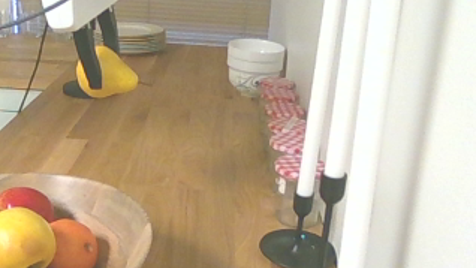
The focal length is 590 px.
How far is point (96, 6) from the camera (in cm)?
78.7
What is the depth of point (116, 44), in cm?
86.5
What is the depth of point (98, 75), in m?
0.808
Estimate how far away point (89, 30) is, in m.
0.779
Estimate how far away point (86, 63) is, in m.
0.801
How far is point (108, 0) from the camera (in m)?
0.825
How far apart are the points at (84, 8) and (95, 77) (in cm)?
10.3
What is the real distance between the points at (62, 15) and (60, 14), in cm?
0.3
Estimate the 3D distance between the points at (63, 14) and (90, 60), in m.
0.097
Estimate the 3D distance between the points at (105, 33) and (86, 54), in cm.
7.4
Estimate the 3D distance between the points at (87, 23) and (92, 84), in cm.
9.0
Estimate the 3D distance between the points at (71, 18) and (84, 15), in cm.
3.7
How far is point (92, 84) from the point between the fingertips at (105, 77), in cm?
3.8
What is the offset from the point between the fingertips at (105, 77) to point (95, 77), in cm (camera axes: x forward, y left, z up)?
-4.1, 0.9, -0.3
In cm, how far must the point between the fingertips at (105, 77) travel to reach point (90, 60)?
5.9
